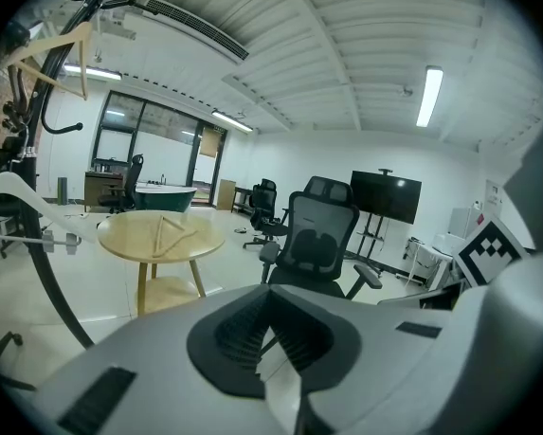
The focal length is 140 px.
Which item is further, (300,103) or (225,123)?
(225,123)

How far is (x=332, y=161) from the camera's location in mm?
4088

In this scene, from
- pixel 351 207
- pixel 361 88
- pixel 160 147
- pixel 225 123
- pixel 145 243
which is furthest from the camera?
pixel 225 123

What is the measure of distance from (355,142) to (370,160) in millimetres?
712

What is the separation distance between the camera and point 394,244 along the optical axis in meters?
2.953

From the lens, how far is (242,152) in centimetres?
610.1

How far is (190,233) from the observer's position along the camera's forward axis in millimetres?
682

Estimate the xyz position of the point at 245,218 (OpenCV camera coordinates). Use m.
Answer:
(-1.021, 0.041, 5.719)

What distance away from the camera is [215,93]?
3.379 m

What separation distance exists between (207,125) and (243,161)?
2214 mm

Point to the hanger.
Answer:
(163, 234)

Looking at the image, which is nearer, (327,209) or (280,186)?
(327,209)

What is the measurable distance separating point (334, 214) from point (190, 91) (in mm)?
5476

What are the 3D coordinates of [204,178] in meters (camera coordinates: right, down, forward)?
(-2.898, -1.656, 5.760)

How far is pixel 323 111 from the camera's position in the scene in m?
3.417

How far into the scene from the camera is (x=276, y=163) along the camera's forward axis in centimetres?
540.9

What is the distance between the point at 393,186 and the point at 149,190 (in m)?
5.619

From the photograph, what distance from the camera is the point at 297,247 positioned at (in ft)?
3.826
